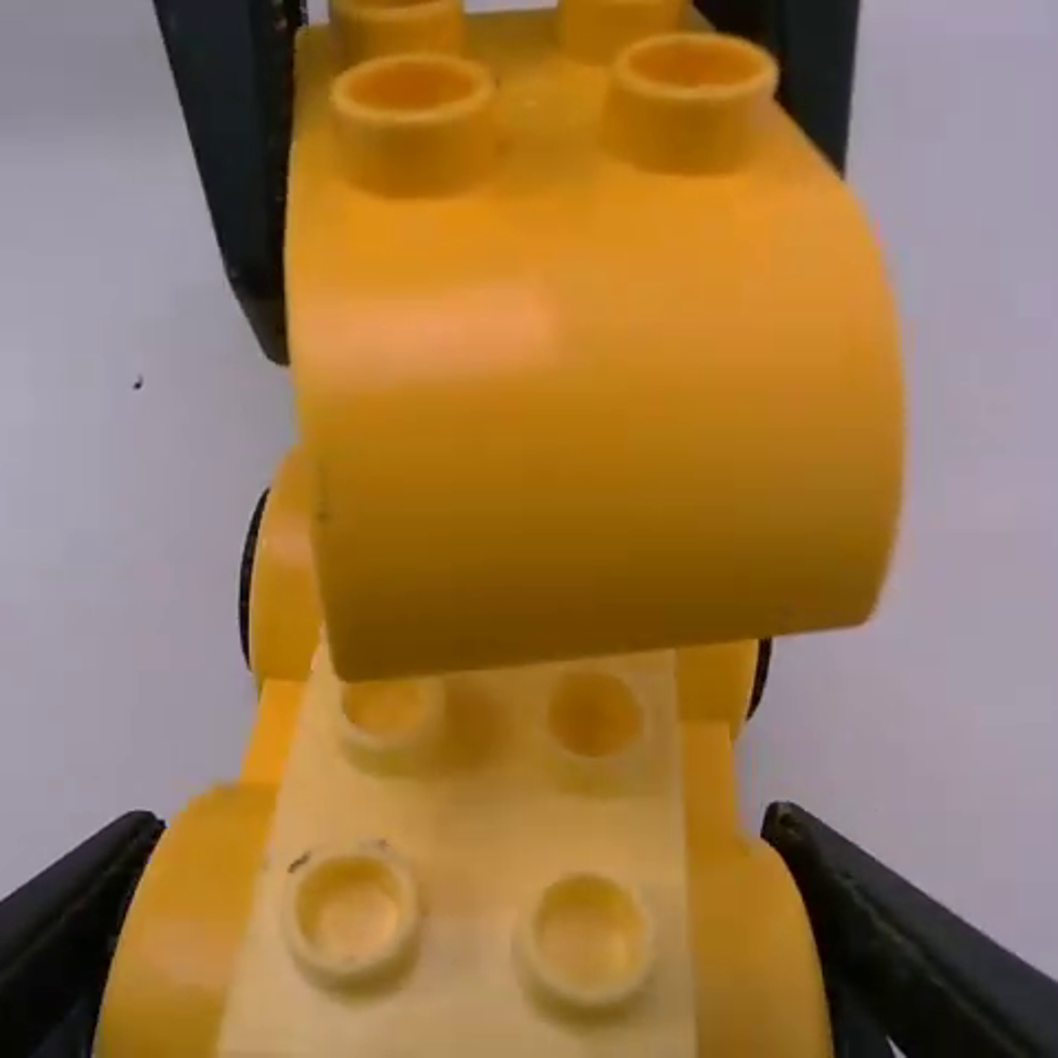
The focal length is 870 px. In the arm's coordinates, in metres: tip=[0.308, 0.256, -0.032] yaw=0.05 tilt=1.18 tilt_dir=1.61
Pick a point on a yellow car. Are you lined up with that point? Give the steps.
Yellow car: pixel (486, 884)
Going straight down, the gripper lands at: (460, 855)
Error right in the image ≈ 0.002 m
Error up in the image ≈ -0.016 m
Image right, in the arm's axes = (cos(yaw), sin(yaw)) = (cos(0.05), sin(0.05)) = (0.999, 0.050)
Image up, in the arm's axes = (-sin(yaw), cos(yaw)) = (-0.050, 0.999)
Move = error right × image right + error up × image up = 0.002 × (0.999, 0.050) + (-0.016) × (-0.050, 0.999) = (0.003, -0.016) m
Target = tip + move = (0.308, 0.256) + (0.003, -0.016) = (0.311, 0.240) m
Distance to move = √(0.003² + (-0.016)²) = 0.016 m
Lined up (within 0.02 m)? 0.016 < 0.02, so yes
